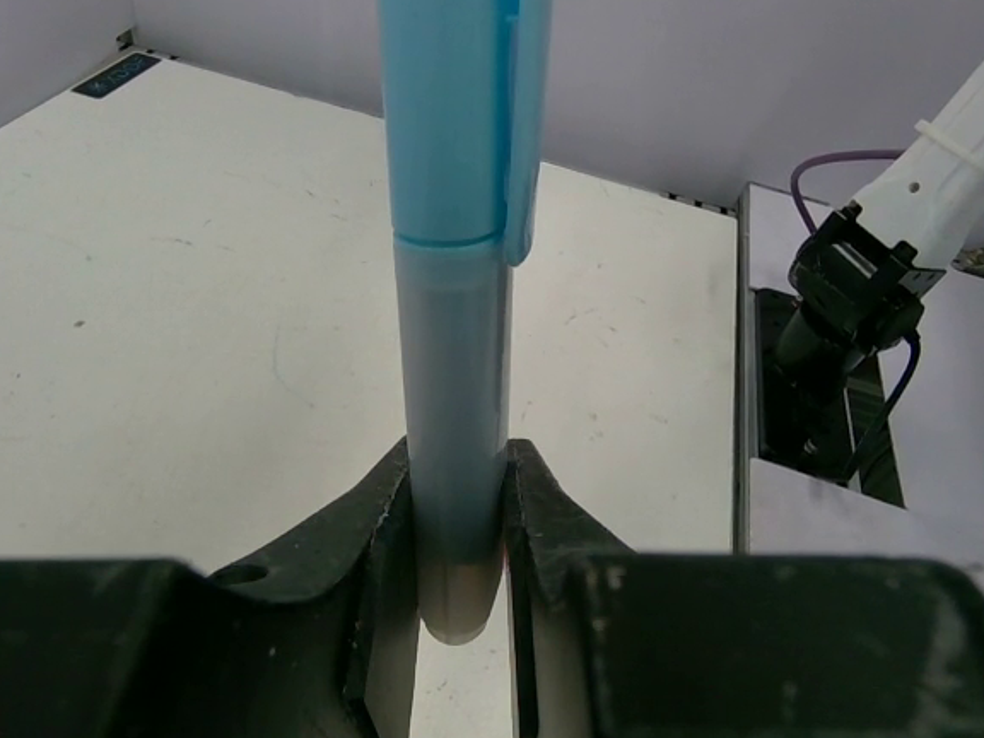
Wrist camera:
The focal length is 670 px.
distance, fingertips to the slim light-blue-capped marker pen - 3.8 inches
